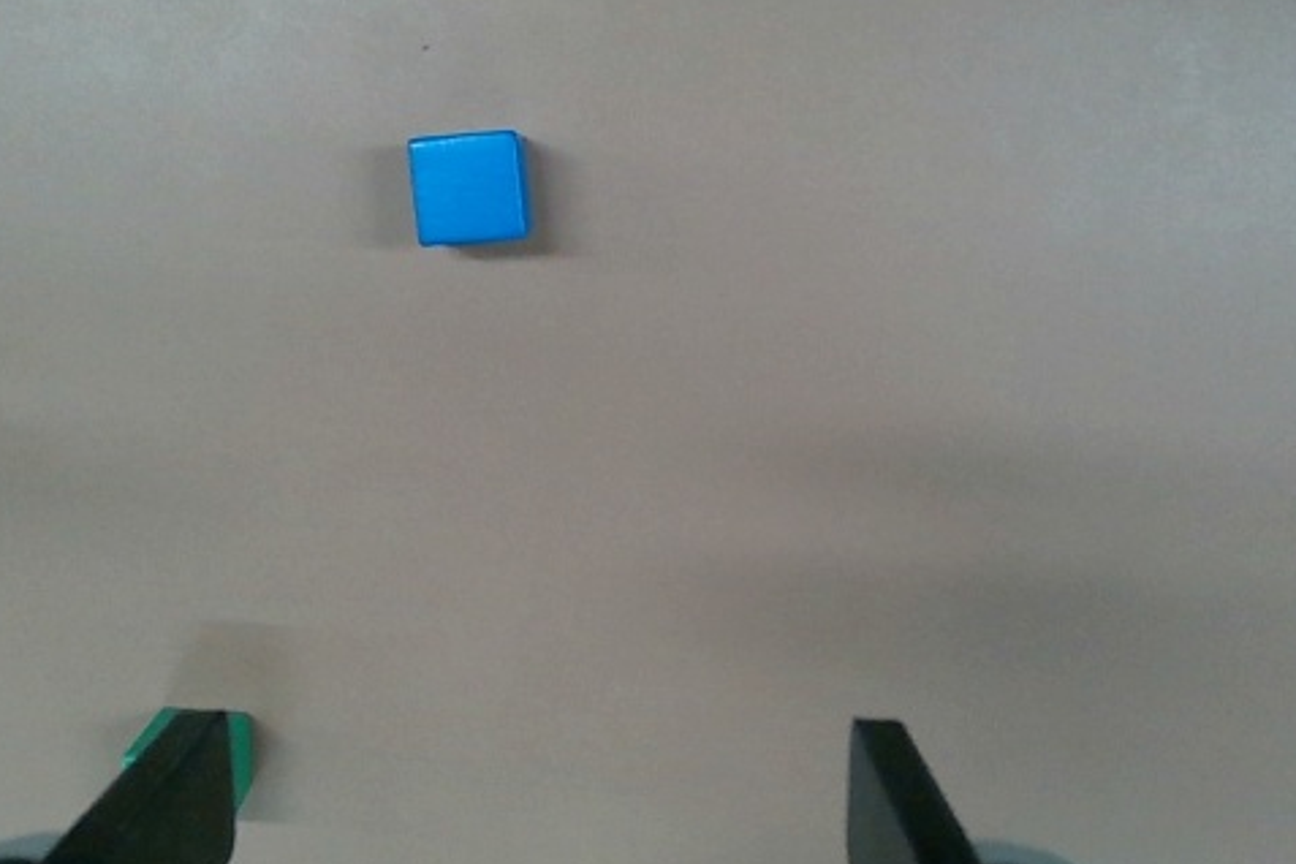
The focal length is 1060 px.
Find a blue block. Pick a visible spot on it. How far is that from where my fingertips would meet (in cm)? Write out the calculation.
Where the fingertips would meet: pixel (551, 745), depth ≈ 16.4 cm
Blue block: pixel (465, 180), depth ≈ 47.9 cm
Ahead = object depth - fingertip depth = 47.9 - 16.4 = 31.5 cm
Right of the fingertips ≈ -6.0 cm
Down from the fingertips ≈ -14.3 cm
Distance = √(ahead² + right² + down²) = √(31.5² + (-6.0)² + (-14.3)²) = 35.1 cm
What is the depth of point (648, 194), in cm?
53.2
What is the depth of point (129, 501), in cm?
55.7
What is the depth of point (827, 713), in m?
0.586
